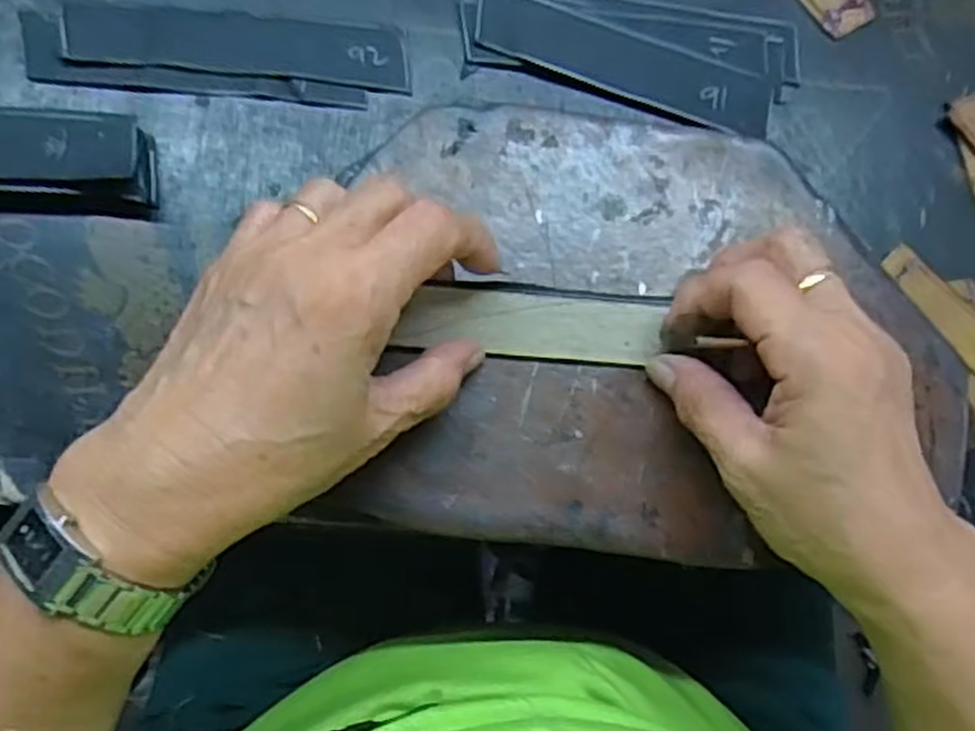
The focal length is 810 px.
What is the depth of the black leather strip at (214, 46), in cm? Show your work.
Edge pixels: (61, 28), (407, 60)
True span ≈ 14.1 cm
Apparent span = √((407 − 61)² + (60 − 28)²) = 347 px
Distance = focal length × true span / apparent span = 810 × 14.1 / 347 = 32.9 cm
